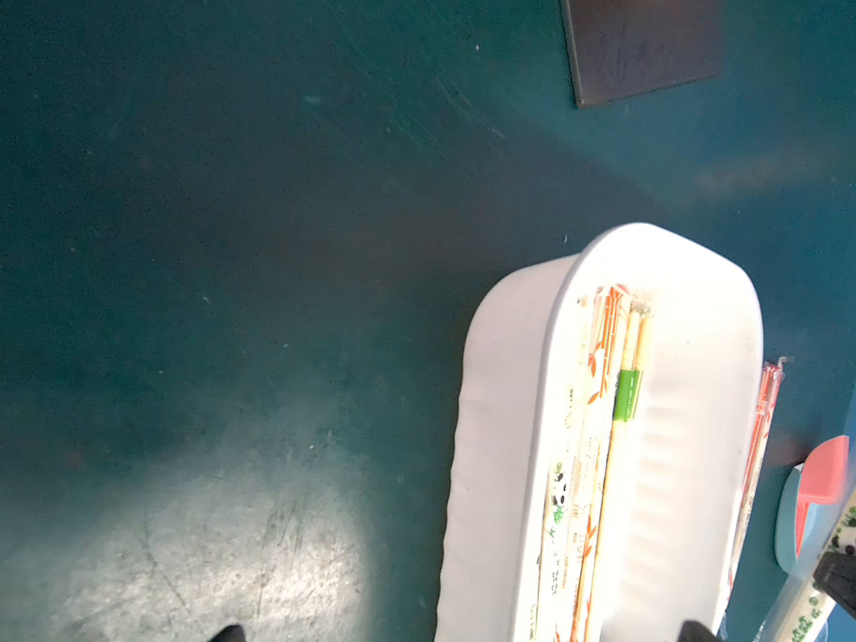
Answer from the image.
| fingertips → the metal plate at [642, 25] (centimeters) | 26.7 |
| lateral move to align with the shallow white plastic tray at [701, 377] (centimeters; use signs: + is left) | -13.0 |
